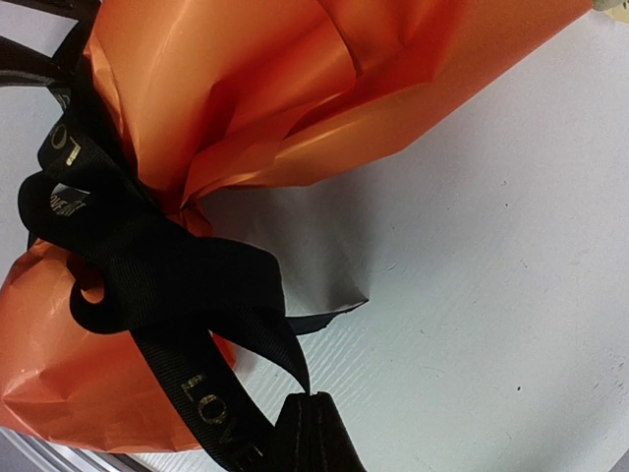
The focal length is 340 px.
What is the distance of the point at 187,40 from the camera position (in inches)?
3.09

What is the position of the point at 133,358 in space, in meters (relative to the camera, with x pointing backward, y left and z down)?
(-0.143, 0.085, 0.059)

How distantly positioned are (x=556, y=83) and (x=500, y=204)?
97 mm

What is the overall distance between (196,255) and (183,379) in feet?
0.12

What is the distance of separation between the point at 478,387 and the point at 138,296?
212 millimetres

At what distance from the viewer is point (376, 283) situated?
0.18 meters

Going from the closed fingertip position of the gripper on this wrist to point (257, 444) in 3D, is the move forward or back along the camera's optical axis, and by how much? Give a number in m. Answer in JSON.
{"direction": "back", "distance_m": 0.028}

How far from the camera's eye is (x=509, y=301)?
0.18 m

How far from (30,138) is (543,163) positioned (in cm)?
33.6

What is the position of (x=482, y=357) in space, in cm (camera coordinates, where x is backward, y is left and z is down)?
(-19.0, -11.3, 7.8)

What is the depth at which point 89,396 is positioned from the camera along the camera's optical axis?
5.37 inches

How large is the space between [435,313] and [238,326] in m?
0.13

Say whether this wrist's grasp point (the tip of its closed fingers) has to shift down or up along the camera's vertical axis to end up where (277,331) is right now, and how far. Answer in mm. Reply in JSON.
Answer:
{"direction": "up", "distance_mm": 21}

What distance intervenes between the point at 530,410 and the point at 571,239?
13.2 cm

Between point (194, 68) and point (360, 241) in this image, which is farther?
point (360, 241)

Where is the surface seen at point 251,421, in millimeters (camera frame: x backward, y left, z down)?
(-84, 16, 51)

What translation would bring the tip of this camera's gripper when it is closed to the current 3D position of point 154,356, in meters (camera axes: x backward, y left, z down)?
(0.010, 0.044, -0.018)

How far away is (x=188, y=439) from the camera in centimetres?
14.8

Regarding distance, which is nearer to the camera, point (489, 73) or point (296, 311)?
point (489, 73)

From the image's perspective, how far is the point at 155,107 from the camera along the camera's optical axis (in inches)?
3.46

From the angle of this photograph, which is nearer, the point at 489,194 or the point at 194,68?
the point at 194,68

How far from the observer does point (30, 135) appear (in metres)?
0.17

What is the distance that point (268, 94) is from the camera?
0.10m

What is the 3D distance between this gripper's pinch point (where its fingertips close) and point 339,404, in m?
0.12

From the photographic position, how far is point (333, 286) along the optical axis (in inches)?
7.20
